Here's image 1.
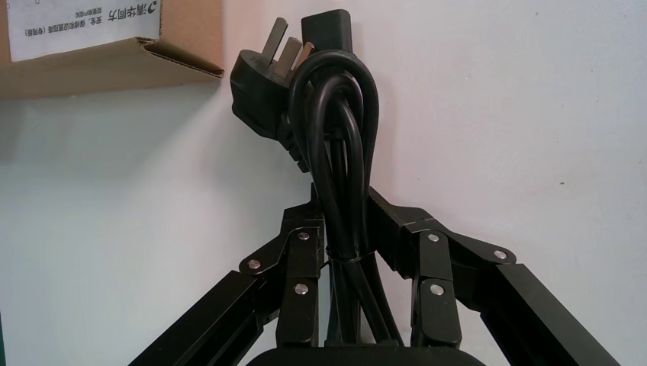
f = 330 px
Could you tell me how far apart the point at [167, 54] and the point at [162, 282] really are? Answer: 15 centimetres
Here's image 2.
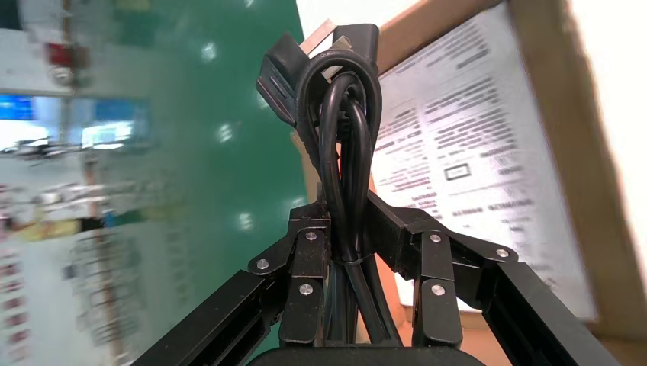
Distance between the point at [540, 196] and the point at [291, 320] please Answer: 21 centimetres
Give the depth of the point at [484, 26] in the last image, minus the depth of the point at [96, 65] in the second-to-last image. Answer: 9 centimetres
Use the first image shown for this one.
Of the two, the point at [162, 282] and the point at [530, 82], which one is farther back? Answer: the point at [162, 282]
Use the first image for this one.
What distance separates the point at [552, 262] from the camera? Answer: 15 centimetres
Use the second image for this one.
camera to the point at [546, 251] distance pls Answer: 22 centimetres
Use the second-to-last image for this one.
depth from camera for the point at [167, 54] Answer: 14 centimetres
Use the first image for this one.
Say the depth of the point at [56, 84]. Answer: 19 centimetres
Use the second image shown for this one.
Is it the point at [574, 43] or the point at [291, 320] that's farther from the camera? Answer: the point at [574, 43]
